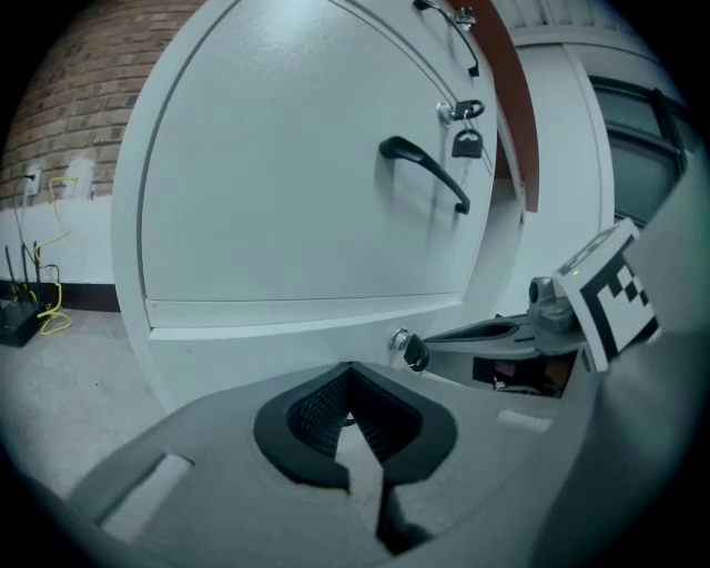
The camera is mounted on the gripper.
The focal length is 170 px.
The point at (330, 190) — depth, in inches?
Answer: It's roughly 2.7 inches from the lens.
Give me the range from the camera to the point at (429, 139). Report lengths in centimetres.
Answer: Its depth is about 8.9 centimetres.
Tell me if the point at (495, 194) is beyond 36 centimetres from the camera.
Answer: yes
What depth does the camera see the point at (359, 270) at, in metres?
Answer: Maybe 0.092 metres.
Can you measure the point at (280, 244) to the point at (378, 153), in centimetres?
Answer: The distance is about 6.8 centimetres.
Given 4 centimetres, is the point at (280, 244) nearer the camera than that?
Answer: no
